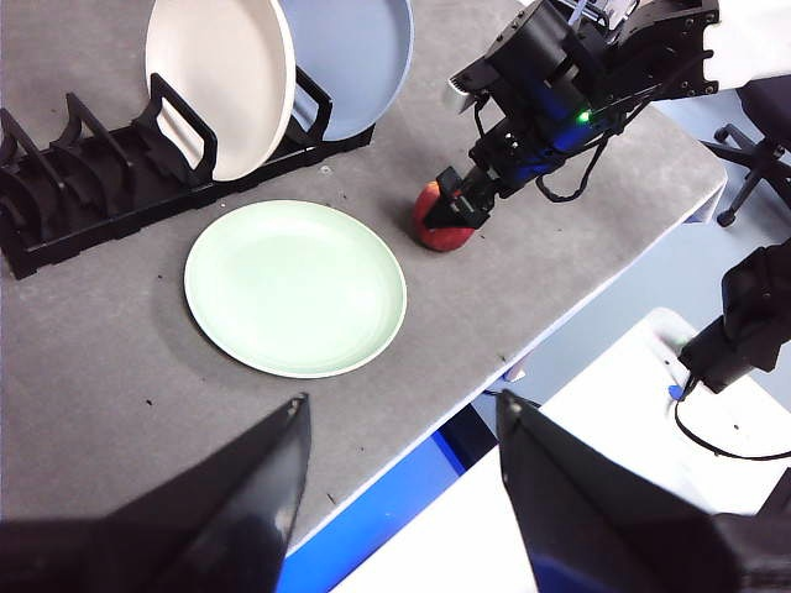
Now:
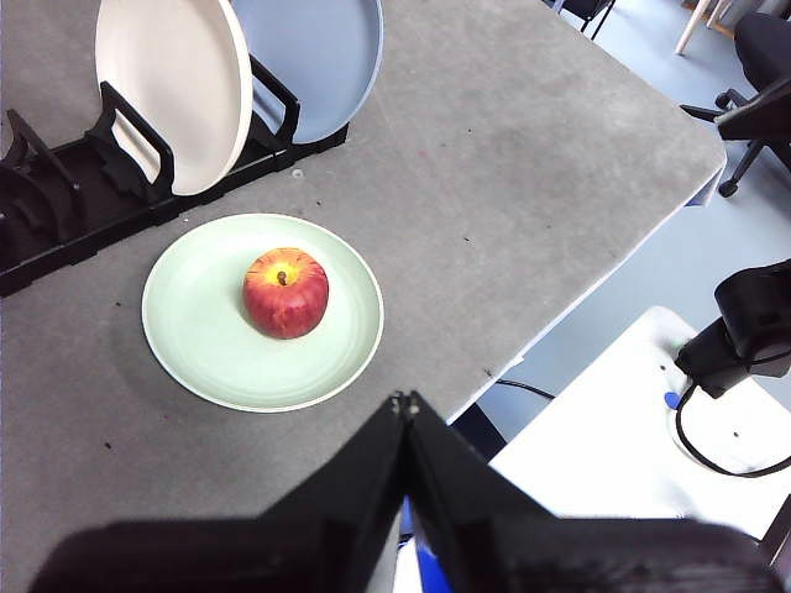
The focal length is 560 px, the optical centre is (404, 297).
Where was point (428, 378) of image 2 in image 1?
[446, 359]
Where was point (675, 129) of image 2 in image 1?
[678, 148]
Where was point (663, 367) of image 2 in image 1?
[667, 362]
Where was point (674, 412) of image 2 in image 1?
[675, 402]
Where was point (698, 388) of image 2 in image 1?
[701, 383]
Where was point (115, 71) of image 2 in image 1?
[164, 64]
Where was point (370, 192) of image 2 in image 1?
[393, 189]
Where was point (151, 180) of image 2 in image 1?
[193, 166]
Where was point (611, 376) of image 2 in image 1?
[617, 367]
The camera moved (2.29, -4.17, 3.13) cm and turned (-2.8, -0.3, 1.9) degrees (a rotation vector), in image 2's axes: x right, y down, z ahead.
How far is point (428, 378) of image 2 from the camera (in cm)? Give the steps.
In image 1: (446, 359)
Lens distortion: small
Without the rotation = (446, 359) rotated by (2.8, 0.3, -1.9) degrees = (450, 330)
Shift in y = 330 - 378 = -48 px
Pixels from centre = 330 - 297 = 33 px
Depth = (focal length × move down - pixels from centre × move ahead) / shift = (560 × (-4.17) - 33 × 3.13) / (-48) = (-2335.2 - 103.29) / (-48) = -2438.49 / (-48) = 50.8 cm
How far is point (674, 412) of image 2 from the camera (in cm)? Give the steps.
In image 1: (675, 402)
Lens distortion: small
Without the rotation = (675, 402) rotated by (2.8, 0.3, -1.9) degrees = (679, 365)
Shift in y = 365 - 412 = -47 px
Pixels from centre = 365 - 297 = 68 px
Depth = (focal length × move down - pixels from centre × move ahead) / shift = (560 × (-4.17) - 68 × 3.13) / (-47) = (-2335.2 - 212.84) / (-47) = -2548.04 / (-47) = 54.2 cm
